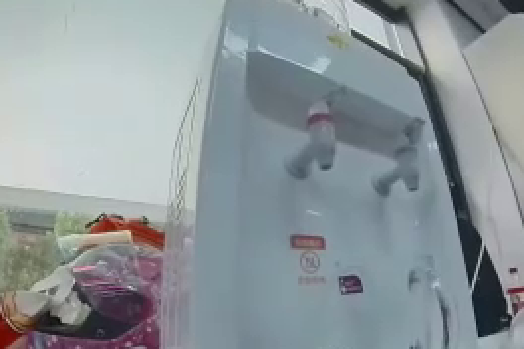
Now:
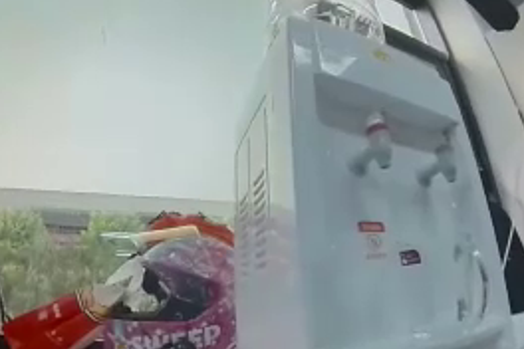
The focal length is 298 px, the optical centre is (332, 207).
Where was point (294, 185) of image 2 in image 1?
[201, 184]
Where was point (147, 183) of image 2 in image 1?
[93, 182]
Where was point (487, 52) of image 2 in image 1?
[463, 66]
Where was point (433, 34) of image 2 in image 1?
[410, 47]
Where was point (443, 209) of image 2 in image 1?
[402, 223]
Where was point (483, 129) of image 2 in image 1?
[455, 145]
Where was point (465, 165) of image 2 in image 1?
[430, 171]
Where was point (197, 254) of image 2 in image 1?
[127, 264]
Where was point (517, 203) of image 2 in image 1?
[488, 220]
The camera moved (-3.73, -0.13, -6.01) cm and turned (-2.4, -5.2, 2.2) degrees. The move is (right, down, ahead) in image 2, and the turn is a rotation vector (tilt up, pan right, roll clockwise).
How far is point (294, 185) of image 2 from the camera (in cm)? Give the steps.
Match in image 1: (201, 184)
Lens distortion: too large to triangulate
Estimated depth ≈ 25.3 cm
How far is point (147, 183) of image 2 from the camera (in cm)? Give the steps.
Match in image 1: (93, 182)
Lens distortion: too large to triangulate
Estimated depth ≈ 73.8 cm
